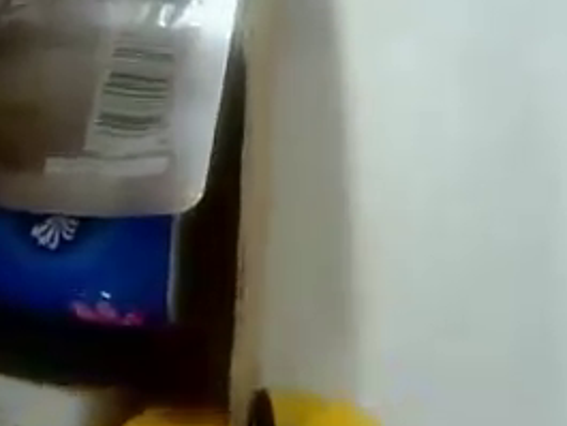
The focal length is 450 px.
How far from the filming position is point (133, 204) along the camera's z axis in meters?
0.086

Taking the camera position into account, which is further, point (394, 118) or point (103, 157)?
point (394, 118)

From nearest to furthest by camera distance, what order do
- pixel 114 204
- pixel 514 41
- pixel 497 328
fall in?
1. pixel 114 204
2. pixel 497 328
3. pixel 514 41

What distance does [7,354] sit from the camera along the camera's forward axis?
0.295ft

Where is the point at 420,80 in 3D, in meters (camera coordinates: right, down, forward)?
(0.052, -0.049, 0.161)

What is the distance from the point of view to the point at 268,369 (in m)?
0.138

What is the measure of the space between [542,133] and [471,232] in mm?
52

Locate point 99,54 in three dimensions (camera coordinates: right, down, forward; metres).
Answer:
(-0.044, -0.038, 0.098)

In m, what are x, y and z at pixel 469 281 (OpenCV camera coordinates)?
(0.063, 0.023, 0.142)

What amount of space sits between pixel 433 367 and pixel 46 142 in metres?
0.130

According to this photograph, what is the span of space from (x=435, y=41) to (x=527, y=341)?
118mm

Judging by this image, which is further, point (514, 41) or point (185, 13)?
point (514, 41)

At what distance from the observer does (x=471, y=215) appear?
148mm

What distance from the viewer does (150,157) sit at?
0.090 m

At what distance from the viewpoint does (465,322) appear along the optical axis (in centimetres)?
13.9

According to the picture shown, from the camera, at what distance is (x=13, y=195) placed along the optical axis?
3.53 inches

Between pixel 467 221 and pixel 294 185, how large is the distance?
0.201 ft

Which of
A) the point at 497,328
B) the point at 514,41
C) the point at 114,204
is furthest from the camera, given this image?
the point at 514,41

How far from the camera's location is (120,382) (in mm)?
96

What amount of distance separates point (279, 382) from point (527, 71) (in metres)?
0.152

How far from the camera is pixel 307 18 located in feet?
0.558

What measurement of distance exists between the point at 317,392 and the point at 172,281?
6.9 cm

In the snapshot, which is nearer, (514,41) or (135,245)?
(135,245)
